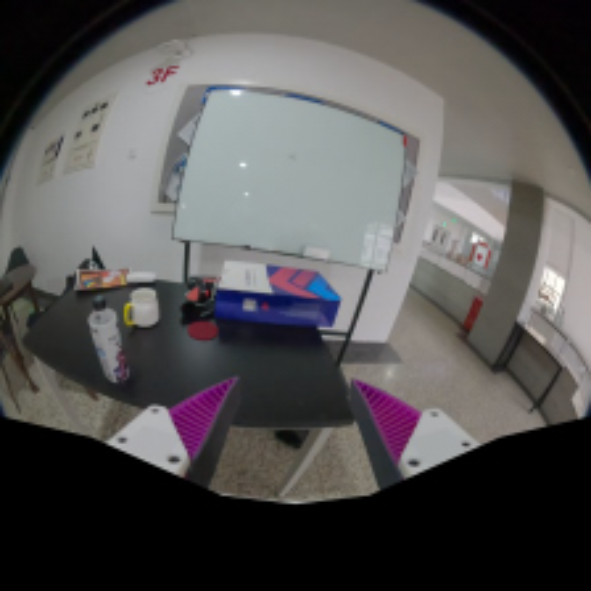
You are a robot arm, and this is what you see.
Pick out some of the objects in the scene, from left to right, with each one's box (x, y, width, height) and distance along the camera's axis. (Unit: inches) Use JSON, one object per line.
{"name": "white water bottle", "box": [87, 296, 42, 87], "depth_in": 11.9}
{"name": "white mug", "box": [124, 288, 34, 39], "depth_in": 20.8}
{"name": "white paper sheet", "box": [164, 153, 23, 50], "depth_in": 50.6}
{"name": "whiteboard", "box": [174, 90, 232, 179], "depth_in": 40.9}
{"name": "white paper sheet", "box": [177, 116, 24, 29], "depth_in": 44.7}
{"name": "black and red object", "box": [185, 277, 34, 26], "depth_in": 30.4}
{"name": "red round coaster", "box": [187, 322, 32, 18], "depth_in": 24.3}
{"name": "blue cardboard box", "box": [216, 261, 124, 66], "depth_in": 27.4}
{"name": "white paper sheet", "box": [219, 261, 53, 32], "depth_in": 32.6}
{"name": "white paper sheet", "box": [401, 161, 16, 26], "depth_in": 55.6}

